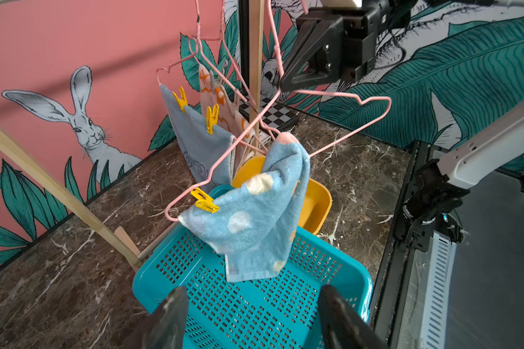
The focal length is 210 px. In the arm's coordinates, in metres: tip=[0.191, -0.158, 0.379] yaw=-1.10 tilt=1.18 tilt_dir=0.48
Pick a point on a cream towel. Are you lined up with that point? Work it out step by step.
Cream towel: at (216, 95)
Where the gripper would land if lowered straight down: (254, 347)
Gap right in the image ≈ -0.078 m
Gap up in the image ≈ 0.407 m
Image right, in the arm's axes = (cos(yaw), sin(yaw)) = (cos(-1.10), sin(-1.10)) = (0.454, -0.891)
Image up, in the arm's axes = (-sin(yaw), cos(yaw)) = (0.891, 0.454)
Move = gap right * image right + gap up * image up = -0.078 * (0.454, -0.891) + 0.407 * (0.891, 0.454) = (0.327, 0.254) m
Goal = tip + move = (0.191, -0.158) + (0.327, 0.254) = (0.518, 0.096) m
Distance to move = sqrt(0.327^2 + 0.254^2) = 0.414 m
Lined up (within 0.02 m)? 0.414 >= 0.02, so no
